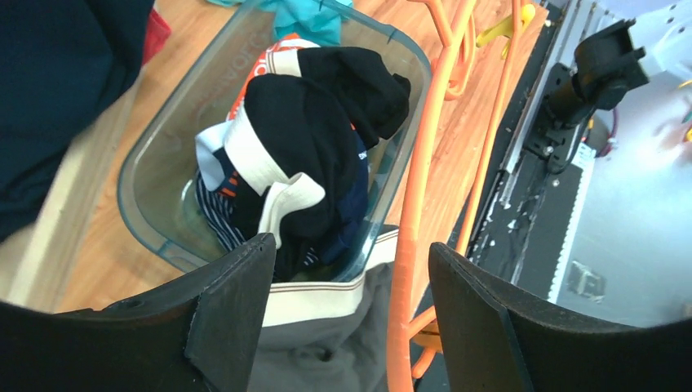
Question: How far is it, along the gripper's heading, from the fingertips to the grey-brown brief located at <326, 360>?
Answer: 16 mm

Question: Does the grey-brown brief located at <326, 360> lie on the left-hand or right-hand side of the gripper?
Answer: left

